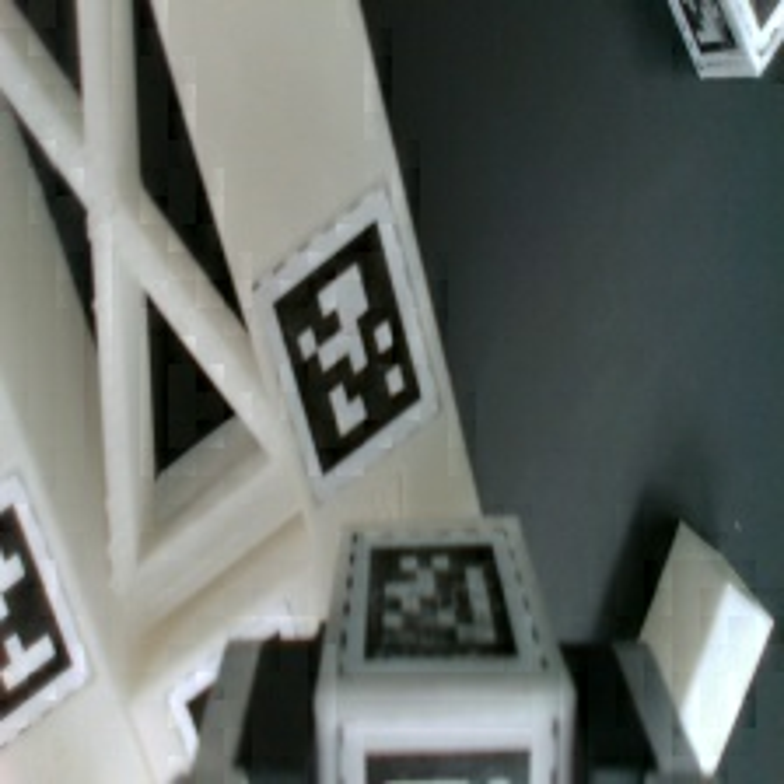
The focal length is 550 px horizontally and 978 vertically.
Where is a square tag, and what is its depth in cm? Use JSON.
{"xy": [348, 337], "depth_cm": 9.5}
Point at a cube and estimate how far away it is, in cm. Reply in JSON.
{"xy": [705, 635], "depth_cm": 19.2}
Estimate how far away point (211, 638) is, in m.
0.105
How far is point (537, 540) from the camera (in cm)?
21.4
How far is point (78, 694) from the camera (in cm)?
10.5
